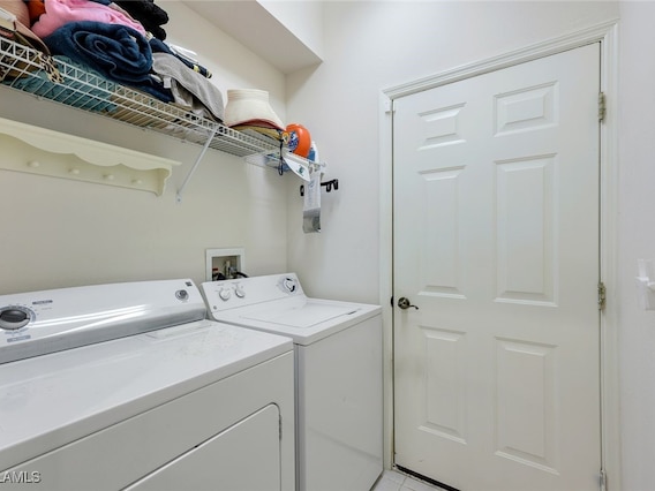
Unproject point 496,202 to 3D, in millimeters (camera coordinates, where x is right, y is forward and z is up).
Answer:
(855, 1586, 219)

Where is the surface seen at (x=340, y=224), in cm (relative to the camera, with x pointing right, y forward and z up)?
(9, 207, 14)

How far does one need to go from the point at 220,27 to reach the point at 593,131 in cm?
199

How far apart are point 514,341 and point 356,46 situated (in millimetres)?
1962

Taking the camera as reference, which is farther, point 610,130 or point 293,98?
point 293,98

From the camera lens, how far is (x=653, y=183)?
0.92 meters

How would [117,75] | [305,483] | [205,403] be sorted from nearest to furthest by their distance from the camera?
[205,403], [117,75], [305,483]

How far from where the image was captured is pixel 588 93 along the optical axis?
54.5 inches

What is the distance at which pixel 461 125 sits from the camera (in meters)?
1.67

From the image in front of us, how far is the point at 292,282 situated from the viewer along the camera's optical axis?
207cm

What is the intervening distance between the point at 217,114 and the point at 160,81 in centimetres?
25

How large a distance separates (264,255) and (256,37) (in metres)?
1.34

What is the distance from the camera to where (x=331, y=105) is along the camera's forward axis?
2.12 m

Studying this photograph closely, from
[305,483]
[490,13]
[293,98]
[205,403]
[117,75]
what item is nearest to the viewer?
[205,403]

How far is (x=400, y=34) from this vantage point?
6.11 feet

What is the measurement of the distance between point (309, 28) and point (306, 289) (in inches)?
67.8

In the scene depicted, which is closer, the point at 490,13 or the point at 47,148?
the point at 47,148

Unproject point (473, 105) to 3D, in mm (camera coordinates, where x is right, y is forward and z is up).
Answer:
(760, 1633, 729)

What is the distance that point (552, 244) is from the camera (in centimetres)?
146

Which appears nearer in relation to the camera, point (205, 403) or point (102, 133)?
point (205, 403)

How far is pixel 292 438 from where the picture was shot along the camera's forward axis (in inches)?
45.4

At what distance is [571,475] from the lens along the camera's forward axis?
1436mm

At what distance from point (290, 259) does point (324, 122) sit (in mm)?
984
